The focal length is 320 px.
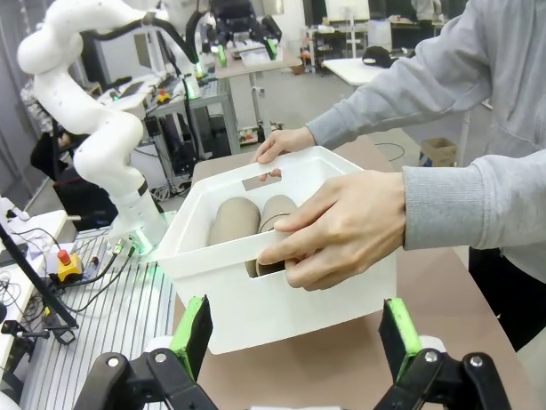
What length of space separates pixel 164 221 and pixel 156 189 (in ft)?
5.19

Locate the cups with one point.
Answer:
[247, 219]

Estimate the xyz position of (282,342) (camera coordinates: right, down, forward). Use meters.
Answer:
(0.016, 0.236, 0.515)

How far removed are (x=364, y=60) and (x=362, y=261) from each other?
6.594ft

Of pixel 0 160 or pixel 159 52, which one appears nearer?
pixel 159 52

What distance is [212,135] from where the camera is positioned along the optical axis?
9.055 ft

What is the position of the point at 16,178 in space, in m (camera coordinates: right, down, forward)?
(-3.108, -0.347, 2.987)

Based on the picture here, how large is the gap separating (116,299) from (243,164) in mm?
567

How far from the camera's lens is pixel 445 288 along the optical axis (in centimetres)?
54.5

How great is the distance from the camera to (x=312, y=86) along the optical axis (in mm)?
4505

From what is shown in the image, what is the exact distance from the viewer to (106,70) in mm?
4504

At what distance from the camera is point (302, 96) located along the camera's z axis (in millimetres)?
4197

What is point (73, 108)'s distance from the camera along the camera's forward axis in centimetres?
69.0

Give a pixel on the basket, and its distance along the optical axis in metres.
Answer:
[284,301], 0.358 metres

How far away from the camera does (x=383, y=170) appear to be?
35.11 inches

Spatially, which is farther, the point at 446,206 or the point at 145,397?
the point at 446,206

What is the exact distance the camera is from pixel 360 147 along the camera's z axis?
39.89 inches

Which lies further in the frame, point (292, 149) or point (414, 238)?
point (292, 149)

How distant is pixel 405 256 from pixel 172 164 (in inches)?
89.86
